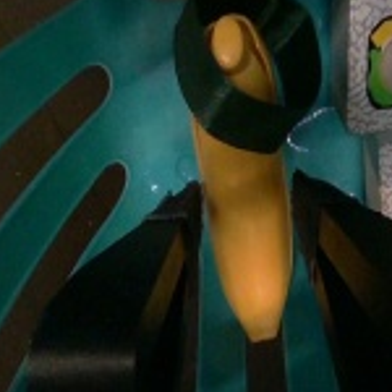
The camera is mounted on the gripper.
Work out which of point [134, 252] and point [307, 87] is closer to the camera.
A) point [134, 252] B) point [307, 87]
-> A
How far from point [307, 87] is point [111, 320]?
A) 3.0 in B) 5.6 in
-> A
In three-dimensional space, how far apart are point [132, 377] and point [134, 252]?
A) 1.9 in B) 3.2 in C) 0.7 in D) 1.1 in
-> D
